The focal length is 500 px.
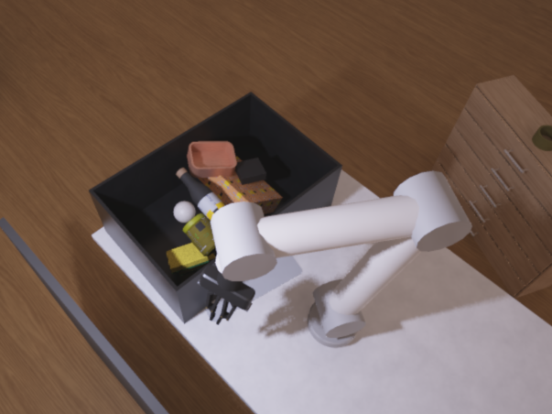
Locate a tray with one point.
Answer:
(211, 158)

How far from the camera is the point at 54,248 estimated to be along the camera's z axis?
2229 millimetres

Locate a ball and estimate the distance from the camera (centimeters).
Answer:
(184,212), 134.6 centimeters

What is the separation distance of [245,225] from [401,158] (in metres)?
1.89

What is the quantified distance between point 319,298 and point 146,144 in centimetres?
162.7

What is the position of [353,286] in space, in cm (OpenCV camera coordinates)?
(18.3, 18.7, 117.8)

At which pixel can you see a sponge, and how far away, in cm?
(185, 258), 141.0 cm

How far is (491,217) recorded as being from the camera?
2240mm

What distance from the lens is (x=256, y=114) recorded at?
1635mm

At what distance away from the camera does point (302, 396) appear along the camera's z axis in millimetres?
1296

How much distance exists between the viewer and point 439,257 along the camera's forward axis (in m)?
1.55

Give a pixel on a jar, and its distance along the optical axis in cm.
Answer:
[200, 234], 135.7 cm

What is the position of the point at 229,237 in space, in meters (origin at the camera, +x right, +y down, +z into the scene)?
(-0.088, 0.058, 0.930)

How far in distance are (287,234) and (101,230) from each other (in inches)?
32.20

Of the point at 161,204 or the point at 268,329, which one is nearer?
the point at 268,329

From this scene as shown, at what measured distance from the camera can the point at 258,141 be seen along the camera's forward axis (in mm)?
1728

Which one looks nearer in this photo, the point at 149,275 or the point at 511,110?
the point at 149,275

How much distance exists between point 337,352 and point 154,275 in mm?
539

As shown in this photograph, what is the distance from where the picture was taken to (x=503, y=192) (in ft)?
6.97

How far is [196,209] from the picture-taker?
62.64 inches

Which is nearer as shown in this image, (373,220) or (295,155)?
(373,220)
